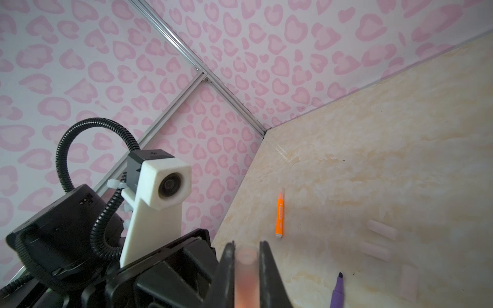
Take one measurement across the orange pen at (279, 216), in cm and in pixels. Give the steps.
Actual span ≈ 13.9 cm
Opposite edges: (278, 238), (281, 188)
Apparent span = √((281 - 278)² + (238 - 188)²) = 50 px
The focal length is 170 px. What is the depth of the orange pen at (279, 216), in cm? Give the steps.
Distance = focal length · actual span / apparent span = 170 · 13.9 / 50 = 47.3 cm
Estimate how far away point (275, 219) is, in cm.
45.9
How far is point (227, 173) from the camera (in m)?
0.806
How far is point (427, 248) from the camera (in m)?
0.223
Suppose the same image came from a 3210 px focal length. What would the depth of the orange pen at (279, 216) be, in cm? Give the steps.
Distance = focal length · actual span / apparent span = 3210 · 13.9 / 50 = 892.4 cm
